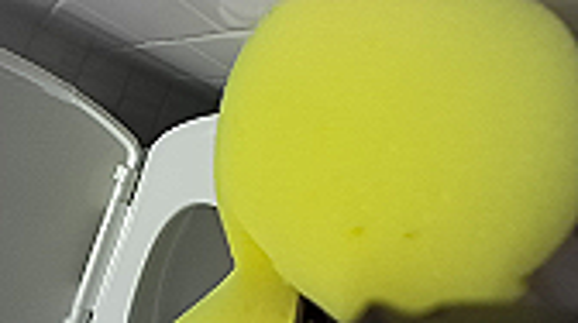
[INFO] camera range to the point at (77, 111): 351 mm
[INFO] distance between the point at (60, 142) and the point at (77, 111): 41 mm
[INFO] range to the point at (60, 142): 350 mm
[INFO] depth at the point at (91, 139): 362 mm
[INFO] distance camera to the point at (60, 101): 339 mm
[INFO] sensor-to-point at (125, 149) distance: 380 mm
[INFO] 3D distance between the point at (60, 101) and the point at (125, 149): 86 mm
